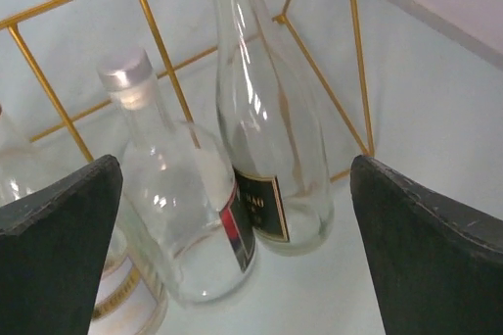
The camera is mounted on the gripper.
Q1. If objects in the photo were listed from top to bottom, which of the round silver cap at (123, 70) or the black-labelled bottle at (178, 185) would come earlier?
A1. The round silver cap.

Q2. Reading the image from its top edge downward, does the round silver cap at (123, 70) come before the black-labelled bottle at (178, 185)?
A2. Yes.

